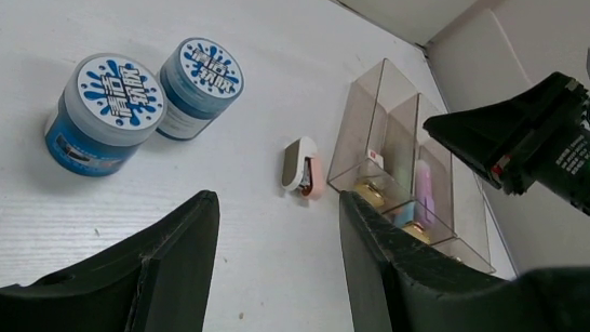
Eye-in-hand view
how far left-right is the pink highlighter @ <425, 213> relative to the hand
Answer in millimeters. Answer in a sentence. The left-right offset of the pink highlighter @ <425, 213> with respect to the end effector is 159 mm to the right.
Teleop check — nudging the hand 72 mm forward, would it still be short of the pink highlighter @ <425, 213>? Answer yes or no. Yes.
